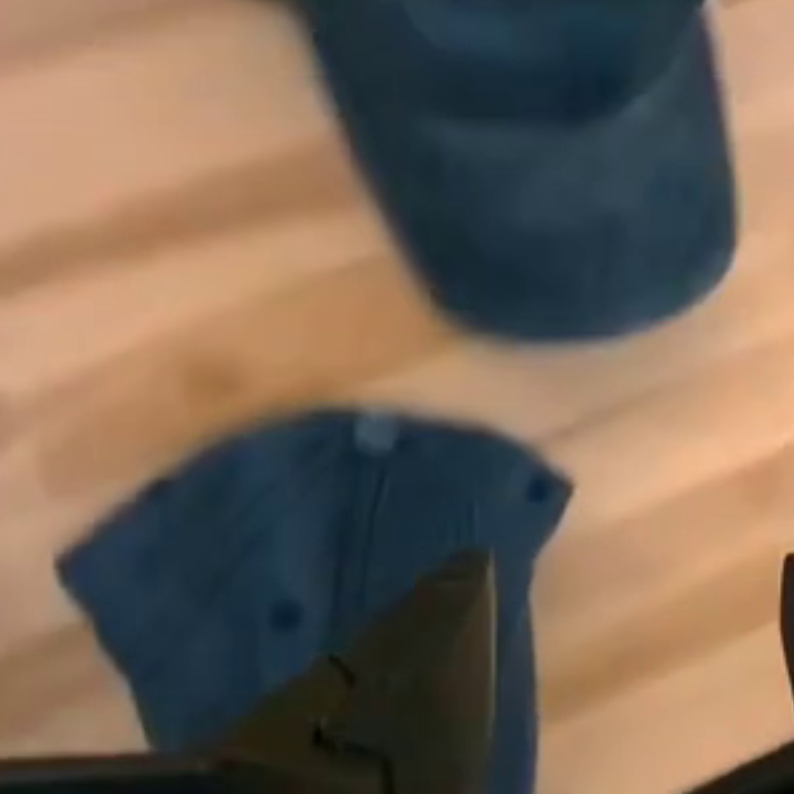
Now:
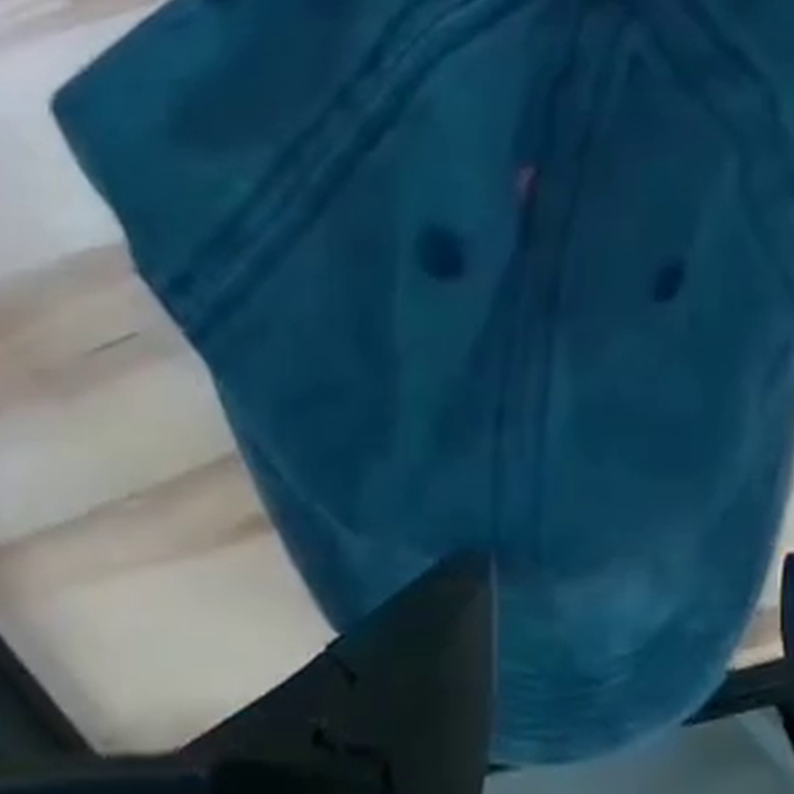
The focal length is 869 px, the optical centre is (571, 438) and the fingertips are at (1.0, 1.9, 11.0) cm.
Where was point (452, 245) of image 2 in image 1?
[290, 610]
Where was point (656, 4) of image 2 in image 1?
[398, 462]
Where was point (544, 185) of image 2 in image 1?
[345, 567]
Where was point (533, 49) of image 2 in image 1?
[330, 501]
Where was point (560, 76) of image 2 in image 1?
[347, 510]
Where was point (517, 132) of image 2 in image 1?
[324, 543]
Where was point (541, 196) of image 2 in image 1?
[344, 573]
